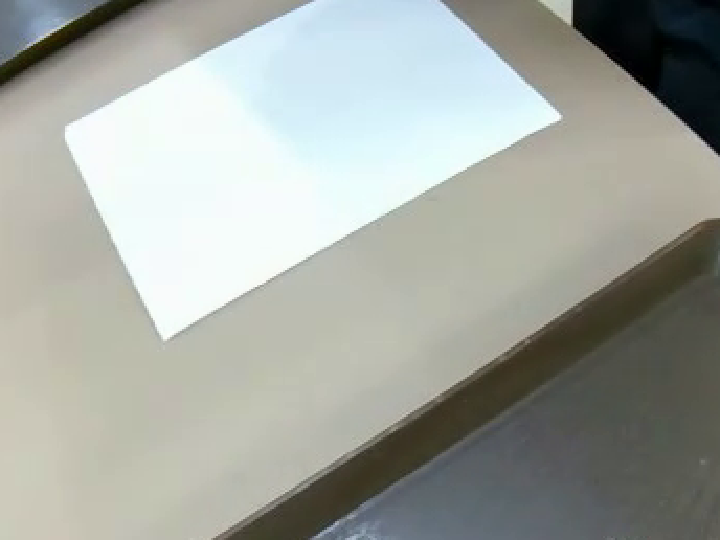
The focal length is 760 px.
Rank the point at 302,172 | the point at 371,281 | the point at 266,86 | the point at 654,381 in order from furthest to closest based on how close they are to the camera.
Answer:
the point at 266,86, the point at 302,172, the point at 371,281, the point at 654,381

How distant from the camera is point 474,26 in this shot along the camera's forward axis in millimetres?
552

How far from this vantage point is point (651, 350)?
401 mm

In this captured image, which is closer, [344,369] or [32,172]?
[344,369]

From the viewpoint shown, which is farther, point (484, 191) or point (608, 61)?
point (608, 61)

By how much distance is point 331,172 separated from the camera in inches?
19.45

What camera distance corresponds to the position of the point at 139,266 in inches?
18.76

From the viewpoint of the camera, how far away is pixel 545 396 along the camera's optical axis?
39.5 cm

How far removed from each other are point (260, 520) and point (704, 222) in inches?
11.65

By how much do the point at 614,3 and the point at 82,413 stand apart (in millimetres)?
575

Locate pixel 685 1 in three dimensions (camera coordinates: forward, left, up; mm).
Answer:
(578, -273, 235)

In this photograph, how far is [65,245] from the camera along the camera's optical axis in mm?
494

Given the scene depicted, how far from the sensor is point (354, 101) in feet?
1.72

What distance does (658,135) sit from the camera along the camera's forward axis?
480 millimetres

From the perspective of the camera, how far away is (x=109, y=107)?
0.56m

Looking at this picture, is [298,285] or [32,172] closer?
[298,285]

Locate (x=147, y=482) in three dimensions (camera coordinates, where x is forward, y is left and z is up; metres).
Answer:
(0.400, 0.120, -0.117)

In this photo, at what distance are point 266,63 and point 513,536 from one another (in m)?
0.38

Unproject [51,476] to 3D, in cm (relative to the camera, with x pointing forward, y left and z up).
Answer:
(40.9, 18.3, -11.8)

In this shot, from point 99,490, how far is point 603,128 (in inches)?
15.40

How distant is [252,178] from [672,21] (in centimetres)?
38.7

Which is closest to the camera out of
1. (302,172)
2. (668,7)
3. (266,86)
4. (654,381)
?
(654,381)

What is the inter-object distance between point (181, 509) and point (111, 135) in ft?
0.95
